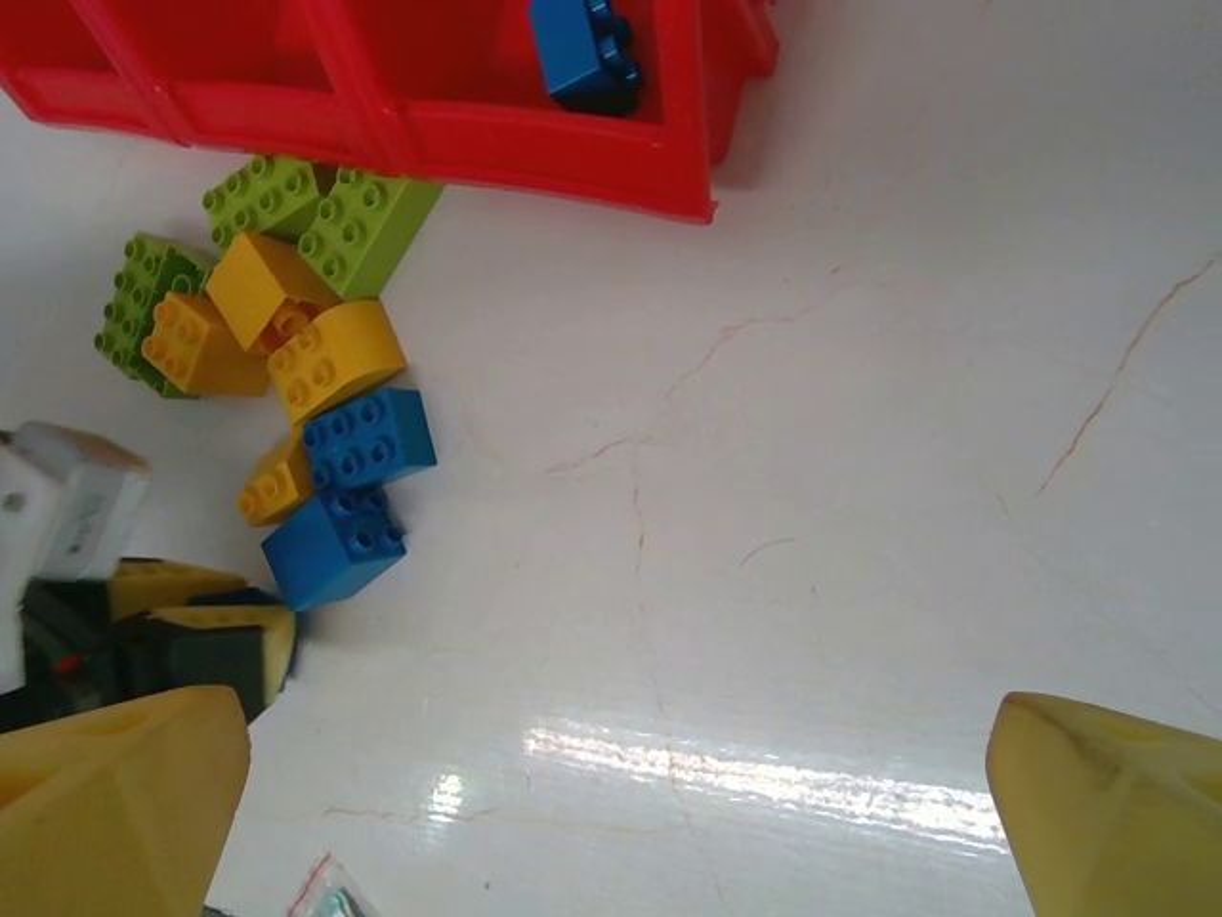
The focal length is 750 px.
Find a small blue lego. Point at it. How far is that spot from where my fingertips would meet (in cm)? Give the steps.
Where the fingertips would meet: at (618, 727), depth ≈ 9.4 cm
Small blue lego: at (592, 75), depth ≈ 23.1 cm
Forward = object depth − fingertip depth = 23.1 − 9.4 = 13.7 cm
Right of the fingertips ≈ -0.6 cm
Down from the fingertips ≈ -15.2 cm
Total distance = √(forward² + right² + down²) = √(13.7² + (-0.6)² + (-15.2)²) = 20.5 cm
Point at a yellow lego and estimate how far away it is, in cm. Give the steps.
Location: (346, 354)
Opposite edges: (273, 386), (392, 329)
Span in pixels = √((392 − 273)² + (386 − 329)²) = 132 px
Actual span ≈ 5.7 cm
Depth = focal length × actual span / span in pixels = 750 × 5.7 / 132 = 32.4 cm
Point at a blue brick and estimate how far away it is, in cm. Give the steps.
Location: (371, 440)
Opposite edges: (310, 454), (426, 425)
Span in pixels = √((426 − 310)² + (454 − 425)²) = 120 px
Actual span ≈ 5.0 cm
Depth = focal length × actual span / span in pixels = 750 × 5.0 / 120 = 31.2 cm
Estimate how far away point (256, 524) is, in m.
0.306
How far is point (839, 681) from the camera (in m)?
0.232
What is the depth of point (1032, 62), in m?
0.206
